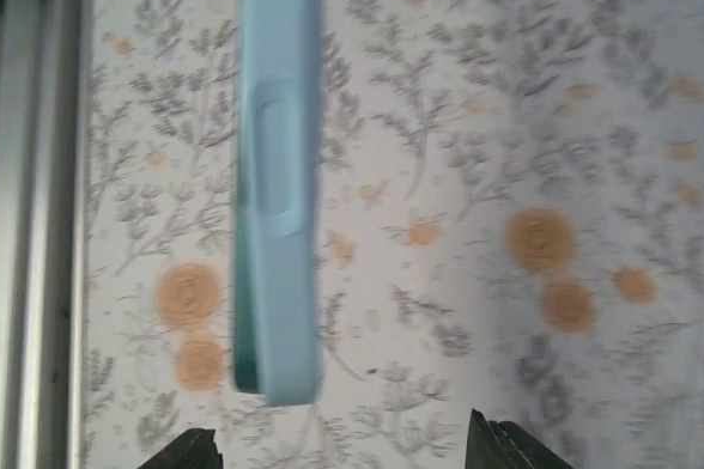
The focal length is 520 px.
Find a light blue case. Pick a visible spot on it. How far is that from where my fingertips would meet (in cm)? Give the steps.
Where the fingertips would meet: at (355, 455), depth ≈ 9.5 cm
Light blue case: at (277, 352), depth ≈ 9.9 cm
Ahead = object depth − fingertip depth = 9.9 − 9.5 = 0.4 cm
Right of the fingertips ≈ -1.5 cm
Down from the fingertips ≈ -1.9 cm
Straight-line distance = √(ahead² + right² + down²) = √(0.4² + (-1.5)² + (-1.9)²) = 2.5 cm
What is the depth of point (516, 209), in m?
0.300
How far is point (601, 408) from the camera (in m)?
0.262
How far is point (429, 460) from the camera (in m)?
0.260
